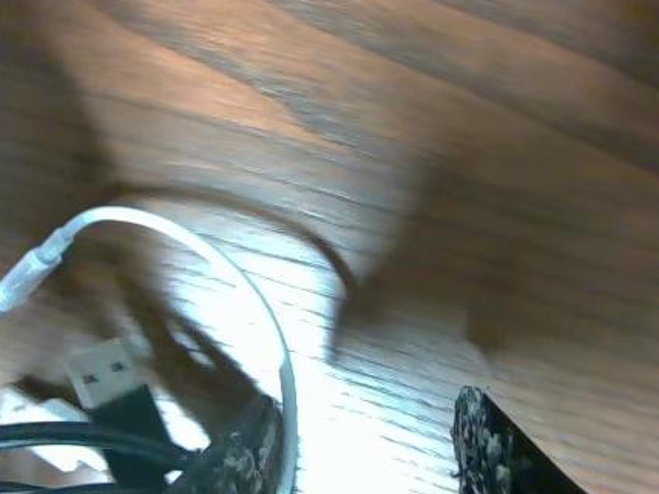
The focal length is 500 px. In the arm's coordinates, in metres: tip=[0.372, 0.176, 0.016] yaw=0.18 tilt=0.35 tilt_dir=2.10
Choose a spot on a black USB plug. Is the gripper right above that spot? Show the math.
Black USB plug: pixel (107, 382)
Spot straight below the gripper: (366, 403)
Error right in the image ≈ -0.066 m
Error up in the image ≈ 0.002 m
Image right, in the arm's axes = (cos(yaw), sin(yaw)) = (cos(0.18), sin(0.18)) = (0.984, 0.179)
Image up, in the arm's axes = (-sin(yaw), cos(yaw)) = (-0.179, 0.984)
Move = error right × image right + error up × image up = -0.066 × (0.984, 0.179) + 0.002 × (-0.179, 0.984) = (-0.065, -0.010) m
Target = tip + move = (0.372, 0.176) + (-0.065, -0.010) = (0.307, 0.166) m
Distance to move = √((-0.065)² + (-0.010)²) = 0.066 m
Lined up (within 0.02 m)? 0.066 ≥ 0.02, so no
